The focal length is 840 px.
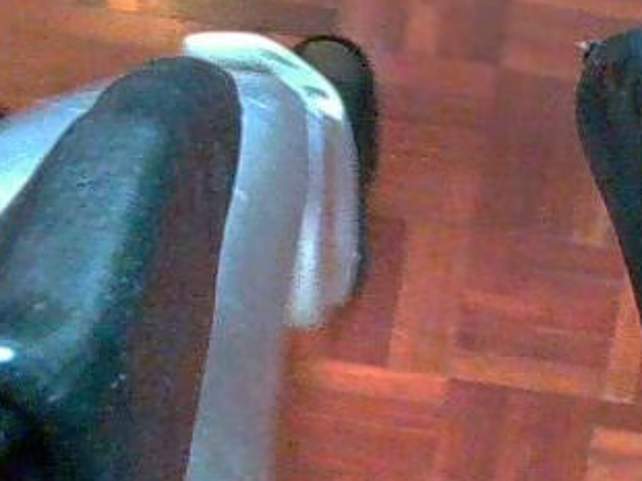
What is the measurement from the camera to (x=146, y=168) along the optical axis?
0.224 ft

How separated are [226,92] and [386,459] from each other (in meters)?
0.68

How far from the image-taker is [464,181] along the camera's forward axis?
64.7cm

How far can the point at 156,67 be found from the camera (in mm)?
85

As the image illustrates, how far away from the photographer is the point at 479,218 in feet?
2.15

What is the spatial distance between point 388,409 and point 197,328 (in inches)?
26.11

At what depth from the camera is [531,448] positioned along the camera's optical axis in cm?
71.0

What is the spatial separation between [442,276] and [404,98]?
0.15 meters

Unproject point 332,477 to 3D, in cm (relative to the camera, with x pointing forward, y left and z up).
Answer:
(75.3, -1.1, -20.8)

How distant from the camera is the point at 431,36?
616mm

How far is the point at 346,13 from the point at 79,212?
58.3cm

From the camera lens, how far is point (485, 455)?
2.357 ft

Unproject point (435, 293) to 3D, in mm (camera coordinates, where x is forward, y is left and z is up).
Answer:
(682, -94, -43)

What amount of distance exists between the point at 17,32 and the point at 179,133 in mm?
646

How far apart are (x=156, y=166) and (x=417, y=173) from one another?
0.59 meters

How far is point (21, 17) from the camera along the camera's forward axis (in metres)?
0.66

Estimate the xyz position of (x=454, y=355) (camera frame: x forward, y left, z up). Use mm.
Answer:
(697, -112, -96)

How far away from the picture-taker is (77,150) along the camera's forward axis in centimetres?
7.0
